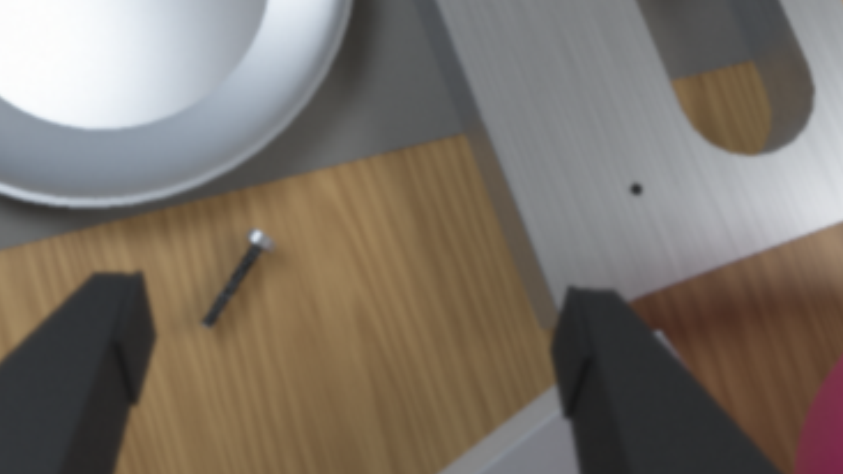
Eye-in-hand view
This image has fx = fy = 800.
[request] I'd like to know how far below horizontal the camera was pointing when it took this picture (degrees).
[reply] 78
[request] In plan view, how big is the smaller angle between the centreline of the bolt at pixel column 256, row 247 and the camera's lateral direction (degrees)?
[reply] 59
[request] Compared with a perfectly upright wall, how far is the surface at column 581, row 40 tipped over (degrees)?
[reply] 90
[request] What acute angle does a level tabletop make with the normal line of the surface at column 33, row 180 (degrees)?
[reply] 62
